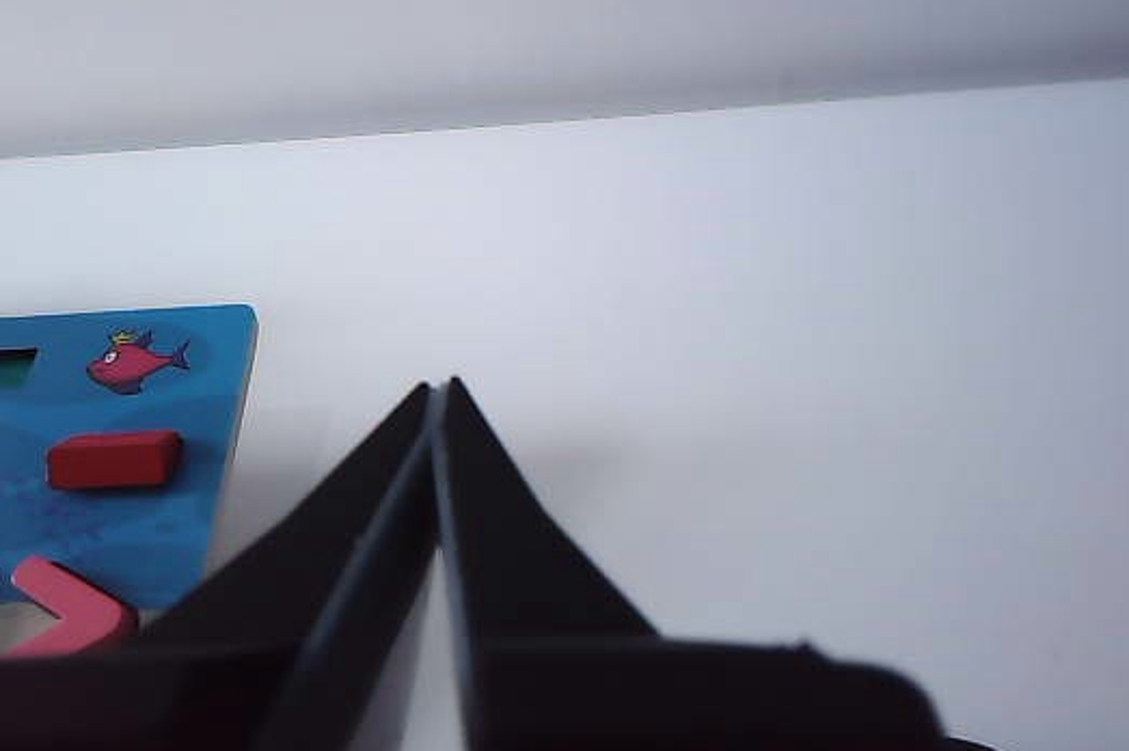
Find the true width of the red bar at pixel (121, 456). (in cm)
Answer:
1.5 cm
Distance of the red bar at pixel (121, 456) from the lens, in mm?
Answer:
272 mm
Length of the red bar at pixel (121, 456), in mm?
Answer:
35 mm
